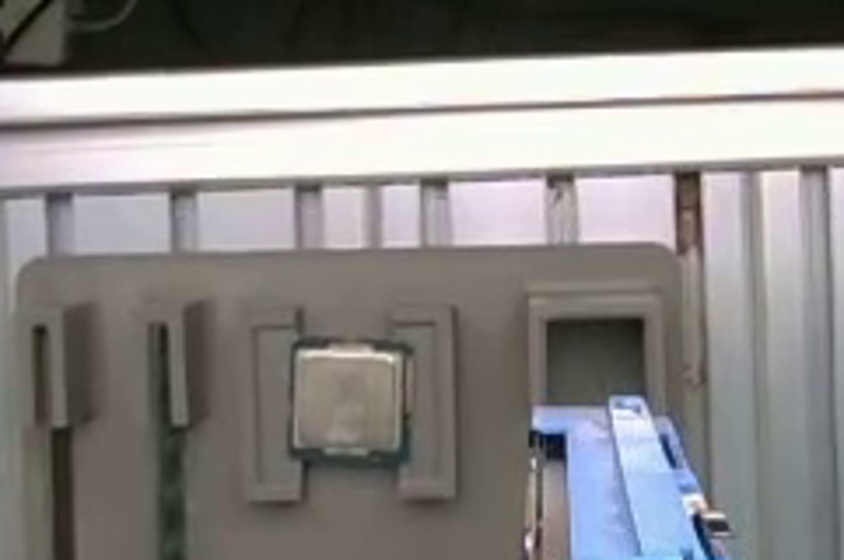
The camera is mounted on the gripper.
Which direction, right or left, should a viewer glance to move from the chip at [348, 400] over to the disk in this picture? right
Which side of the disk would I tap, right or left as seen in the image, to move it farther from the chip at [348, 400]? left
Under the convention that brightness falls off with distance from the lens in a depth image, which object shows up more dimly, the chip at [348, 400] or the disk? the chip
